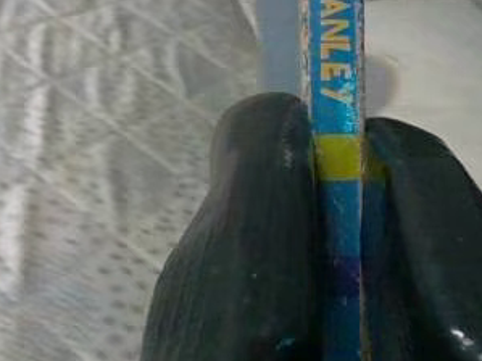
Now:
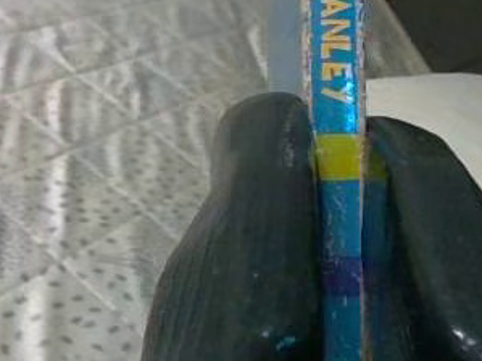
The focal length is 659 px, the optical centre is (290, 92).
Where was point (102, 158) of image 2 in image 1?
[81, 88]
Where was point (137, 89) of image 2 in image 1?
[117, 29]
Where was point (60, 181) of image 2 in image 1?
[40, 107]
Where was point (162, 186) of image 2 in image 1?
[137, 109]
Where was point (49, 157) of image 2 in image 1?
[30, 87]
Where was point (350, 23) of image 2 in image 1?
moved
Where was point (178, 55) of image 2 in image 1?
out of view
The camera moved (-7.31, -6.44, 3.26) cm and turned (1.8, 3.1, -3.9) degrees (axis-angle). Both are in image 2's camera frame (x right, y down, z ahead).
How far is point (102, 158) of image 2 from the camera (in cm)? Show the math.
Same point in image 1: (81, 88)
Lens distortion: small
With the camera's turn undone = (81, 88) rotated by (-1.8, -3.1, 3.9) degrees = (41, 93)
Disparity in y = 93 - 158 = -65 px
Pixels from centre = 93 - 92 = 1 px
Depth = (focal length × move down - pixels from centre × move ahead) / disparity = (659 × (-6.44) - 1 × 3.26) / (-65) = (-4243.96 - 3.26) / (-65) = -4247.22 / (-65) = 65.3 cm
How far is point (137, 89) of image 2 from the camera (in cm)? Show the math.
Same point in image 1: (117, 29)
Lens distortion: small
With the camera's turn undone = (117, 29) rotated by (-1.8, -3.1, 3.9) degrees = (83, 36)
Disparity in x = 83 - 137 = -54 px
Pixels from centre = 83 - 290 = -207 px
Depth = (focal length × move right - pixels from centre × move ahead) / disparity = (659 × (-7.31) - (-207) × 3.26) / (-54) = (-4817.29 - (-674.82)) / (-54) = -4142.47 / (-54) = 76.7 cm
